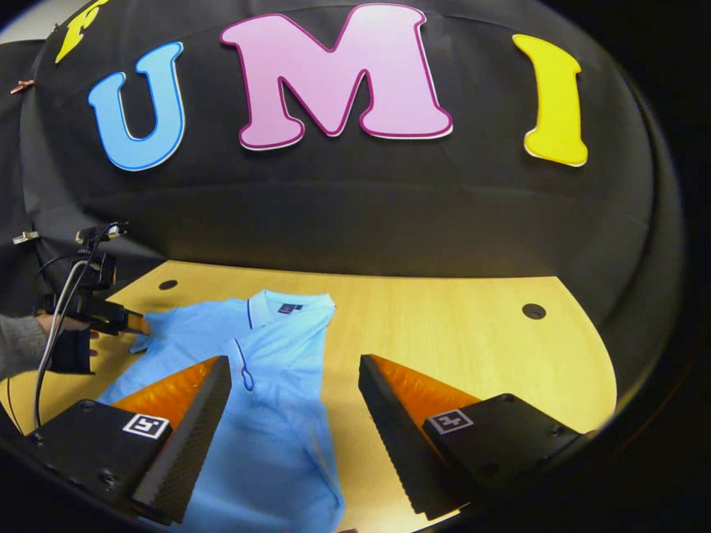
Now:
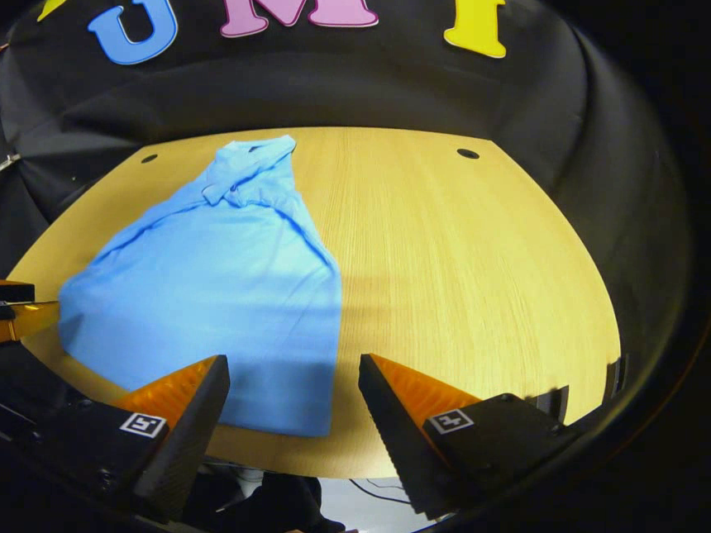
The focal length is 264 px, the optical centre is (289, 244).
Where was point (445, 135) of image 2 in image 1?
[508, 281]
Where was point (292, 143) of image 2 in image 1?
[330, 310]
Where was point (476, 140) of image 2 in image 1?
[541, 281]
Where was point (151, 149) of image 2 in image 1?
[173, 271]
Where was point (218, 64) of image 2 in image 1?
[238, 189]
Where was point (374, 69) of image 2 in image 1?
[438, 204]
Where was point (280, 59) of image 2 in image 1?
[319, 190]
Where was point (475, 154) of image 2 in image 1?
[542, 311]
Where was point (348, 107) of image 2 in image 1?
[401, 253]
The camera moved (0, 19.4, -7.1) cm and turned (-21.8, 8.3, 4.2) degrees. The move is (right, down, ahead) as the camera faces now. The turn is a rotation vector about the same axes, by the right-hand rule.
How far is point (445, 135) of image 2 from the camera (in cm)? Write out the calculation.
In image 1: (508, 281)
Lens distortion: too large to triangulate
Estimated depth ≈ 51.9 cm
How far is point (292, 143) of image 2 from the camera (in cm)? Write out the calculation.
In image 1: (330, 310)
Lens distortion: too large to triangulate
Estimated depth ≈ 51.0 cm
